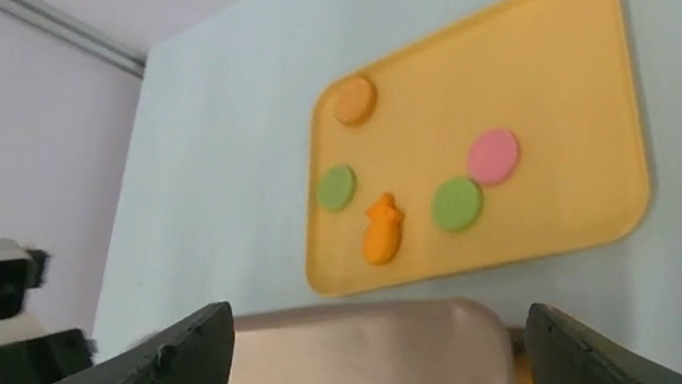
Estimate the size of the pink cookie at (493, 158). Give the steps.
Actual span ≈ 4.2 cm
Opposite edges: (493, 131), (493, 184)
Span in the image = 184 - 131 = 53 px
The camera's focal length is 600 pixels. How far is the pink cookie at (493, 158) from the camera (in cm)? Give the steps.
Depth = focal length × actual span / span in the image = 600 × 4.2 / 53 = 47.5 cm
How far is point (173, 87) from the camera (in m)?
0.83
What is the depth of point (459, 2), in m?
0.52
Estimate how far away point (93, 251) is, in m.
0.86
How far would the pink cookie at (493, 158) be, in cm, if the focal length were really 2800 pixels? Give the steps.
Depth = focal length × actual span / span in the image = 2800 × 4.2 / 53 = 221.9 cm
